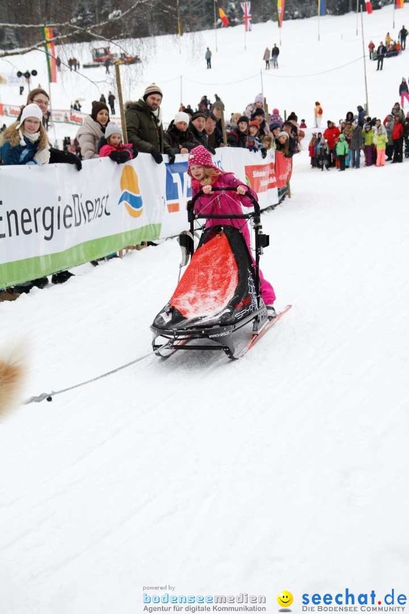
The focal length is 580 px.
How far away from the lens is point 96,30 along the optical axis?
32.4 ft

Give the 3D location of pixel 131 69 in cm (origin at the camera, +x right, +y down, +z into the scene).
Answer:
(-141, -458, 1118)

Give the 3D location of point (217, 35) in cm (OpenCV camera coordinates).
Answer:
(131, -2662, 5700)

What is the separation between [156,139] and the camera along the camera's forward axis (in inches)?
342

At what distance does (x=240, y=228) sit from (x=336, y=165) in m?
17.4

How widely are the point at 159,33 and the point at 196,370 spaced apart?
1056cm

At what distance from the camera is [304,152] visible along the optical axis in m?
27.0

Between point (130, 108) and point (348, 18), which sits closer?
point (130, 108)

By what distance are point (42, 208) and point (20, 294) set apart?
97 centimetres

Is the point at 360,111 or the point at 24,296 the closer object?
the point at 24,296

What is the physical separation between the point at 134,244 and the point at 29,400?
20.0 feet

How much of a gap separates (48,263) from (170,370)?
2.82m

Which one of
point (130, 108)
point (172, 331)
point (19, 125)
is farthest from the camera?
point (130, 108)

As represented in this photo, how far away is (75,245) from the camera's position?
6.94m

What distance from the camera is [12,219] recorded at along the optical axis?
19.3ft

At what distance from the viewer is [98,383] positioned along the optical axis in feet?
13.6

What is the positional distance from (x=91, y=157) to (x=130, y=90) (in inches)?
188

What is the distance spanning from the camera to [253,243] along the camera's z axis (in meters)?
8.71

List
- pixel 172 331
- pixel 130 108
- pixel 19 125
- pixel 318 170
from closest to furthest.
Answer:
1. pixel 172 331
2. pixel 19 125
3. pixel 130 108
4. pixel 318 170

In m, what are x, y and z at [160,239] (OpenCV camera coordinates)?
(-0.69, -1.06, 9.15)

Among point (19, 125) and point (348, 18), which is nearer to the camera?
point (19, 125)

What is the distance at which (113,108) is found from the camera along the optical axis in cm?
2728

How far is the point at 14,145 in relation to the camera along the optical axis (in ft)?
20.2
